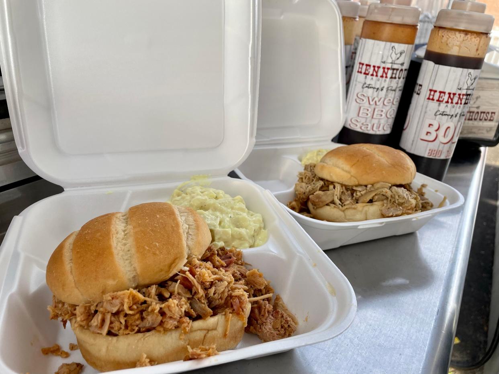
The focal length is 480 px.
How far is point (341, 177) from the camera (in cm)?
44.5
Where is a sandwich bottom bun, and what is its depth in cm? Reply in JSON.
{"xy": [348, 212], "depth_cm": 43.2}
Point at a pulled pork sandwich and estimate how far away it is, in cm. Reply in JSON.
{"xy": [359, 185], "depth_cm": 44.5}
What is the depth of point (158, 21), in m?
0.40
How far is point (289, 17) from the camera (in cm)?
51.9
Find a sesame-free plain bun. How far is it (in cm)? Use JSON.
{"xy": [125, 252], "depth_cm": 31.2}
